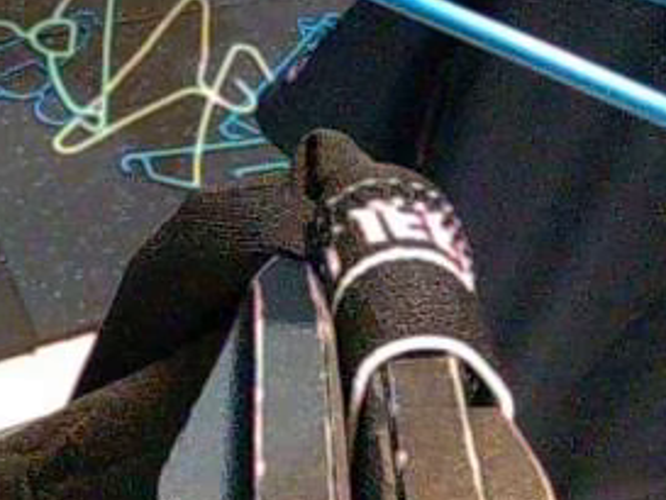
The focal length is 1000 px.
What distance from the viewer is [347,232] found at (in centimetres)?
10.1

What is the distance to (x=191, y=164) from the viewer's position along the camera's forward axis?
1272 mm

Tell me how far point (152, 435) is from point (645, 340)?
1.806 ft

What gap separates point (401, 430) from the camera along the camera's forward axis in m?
0.078

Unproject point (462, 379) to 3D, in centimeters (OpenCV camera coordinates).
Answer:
(1.1, 1.0, 8.5)

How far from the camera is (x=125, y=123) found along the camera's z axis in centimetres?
129.1

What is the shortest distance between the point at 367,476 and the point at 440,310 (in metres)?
0.018

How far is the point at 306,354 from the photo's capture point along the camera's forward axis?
3.35 inches

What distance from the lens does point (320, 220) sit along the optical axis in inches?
4.20

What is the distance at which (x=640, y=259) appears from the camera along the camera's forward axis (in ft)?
1.884

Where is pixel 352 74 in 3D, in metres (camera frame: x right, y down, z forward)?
(0.010, -0.098, 0.548)

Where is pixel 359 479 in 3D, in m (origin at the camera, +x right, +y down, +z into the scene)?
(0.002, 0.017, 0.079)

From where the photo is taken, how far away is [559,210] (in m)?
0.559

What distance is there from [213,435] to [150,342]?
4.3cm

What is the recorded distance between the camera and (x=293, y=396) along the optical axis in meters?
0.080

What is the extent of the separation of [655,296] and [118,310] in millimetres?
514
